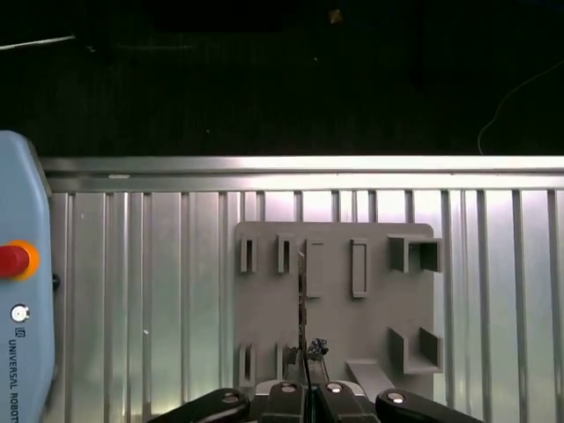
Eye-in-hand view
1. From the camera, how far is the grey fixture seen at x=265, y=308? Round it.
36 centimetres.
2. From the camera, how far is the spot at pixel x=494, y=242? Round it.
37 centimetres.
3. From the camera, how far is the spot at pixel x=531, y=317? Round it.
37 centimetres.
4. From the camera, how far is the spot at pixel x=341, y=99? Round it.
119 centimetres.
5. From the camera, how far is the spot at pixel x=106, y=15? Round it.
117 centimetres.
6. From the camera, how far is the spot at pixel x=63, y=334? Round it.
36 centimetres.
